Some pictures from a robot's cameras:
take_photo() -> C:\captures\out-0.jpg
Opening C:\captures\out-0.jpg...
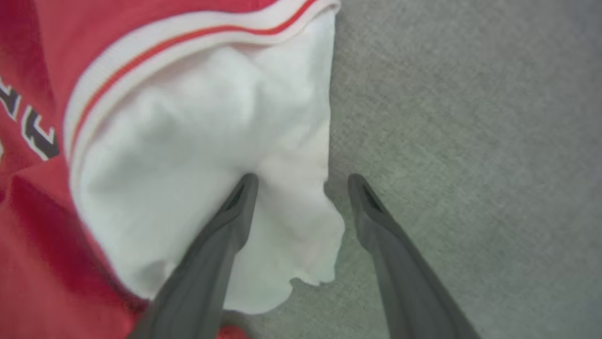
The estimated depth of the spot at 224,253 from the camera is 73 mm.
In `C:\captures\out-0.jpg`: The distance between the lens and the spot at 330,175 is 104 mm.
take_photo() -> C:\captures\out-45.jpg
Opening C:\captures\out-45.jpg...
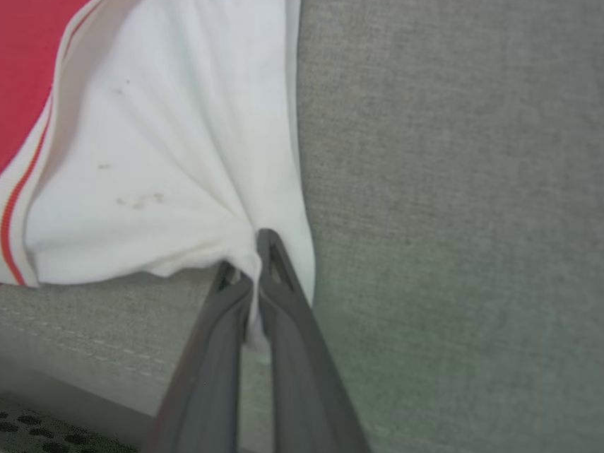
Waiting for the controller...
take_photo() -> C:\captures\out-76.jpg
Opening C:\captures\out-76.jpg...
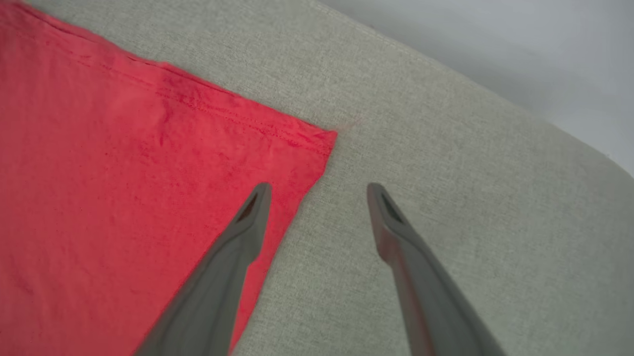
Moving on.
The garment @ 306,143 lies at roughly 180 mm from the camera.
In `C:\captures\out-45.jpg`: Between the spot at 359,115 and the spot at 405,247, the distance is 53 mm.
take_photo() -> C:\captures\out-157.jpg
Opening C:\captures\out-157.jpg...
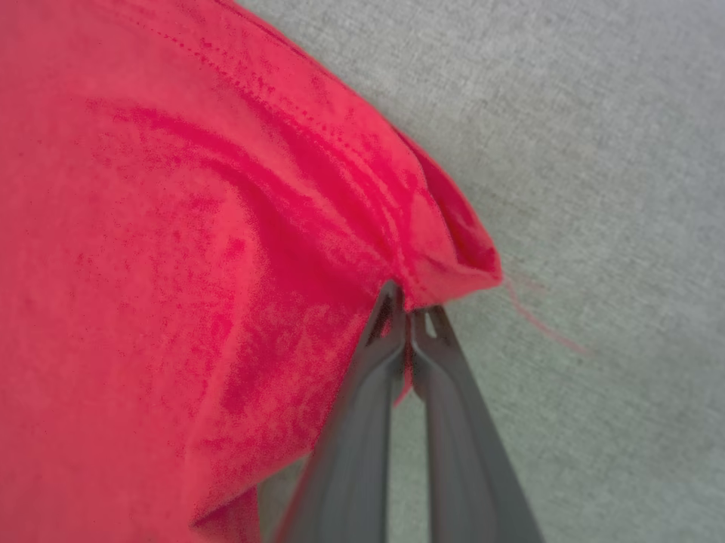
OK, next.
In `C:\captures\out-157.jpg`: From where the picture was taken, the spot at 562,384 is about 119 mm away.
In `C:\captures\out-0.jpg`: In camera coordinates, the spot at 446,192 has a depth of 106 mm.
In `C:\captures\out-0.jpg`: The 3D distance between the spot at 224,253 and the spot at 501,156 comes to 125 mm.
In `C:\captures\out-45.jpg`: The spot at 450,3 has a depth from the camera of 134 mm.
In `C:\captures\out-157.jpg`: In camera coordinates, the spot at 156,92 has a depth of 121 mm.
